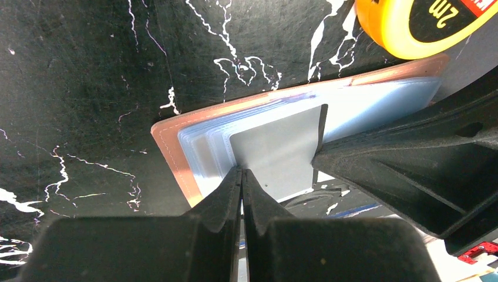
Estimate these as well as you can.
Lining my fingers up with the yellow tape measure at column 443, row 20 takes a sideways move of 7.6 cm to the right.
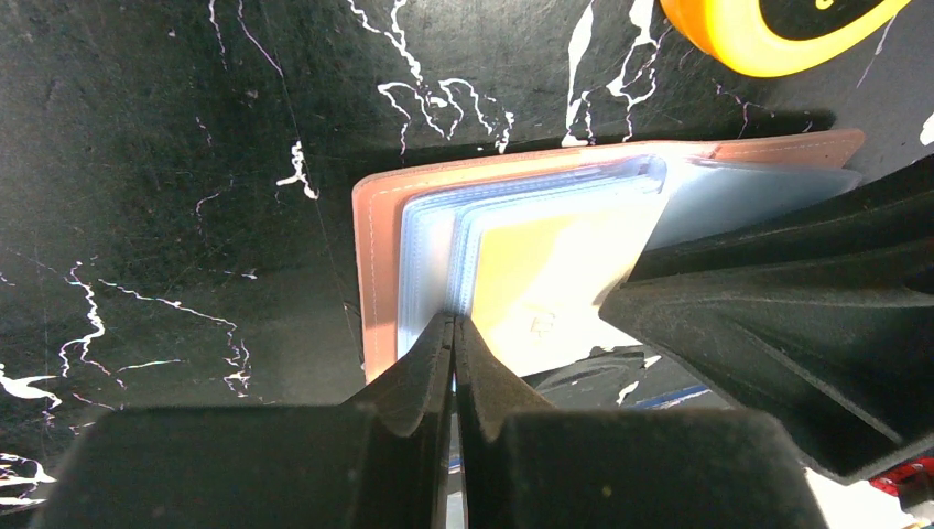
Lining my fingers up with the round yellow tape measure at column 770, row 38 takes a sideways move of 6.2 cm to the right.
